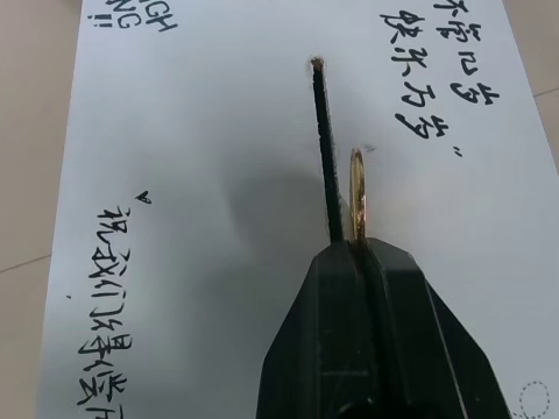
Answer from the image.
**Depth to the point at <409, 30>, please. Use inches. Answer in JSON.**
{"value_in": 5.2}

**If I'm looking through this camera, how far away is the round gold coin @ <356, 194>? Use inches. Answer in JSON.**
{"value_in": 4.2}

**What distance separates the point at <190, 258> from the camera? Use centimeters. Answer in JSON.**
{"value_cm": 10.7}

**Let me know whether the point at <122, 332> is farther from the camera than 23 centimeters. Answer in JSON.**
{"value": false}

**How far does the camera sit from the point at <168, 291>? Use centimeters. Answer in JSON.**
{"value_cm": 10.4}

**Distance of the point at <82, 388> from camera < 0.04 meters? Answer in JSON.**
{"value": false}

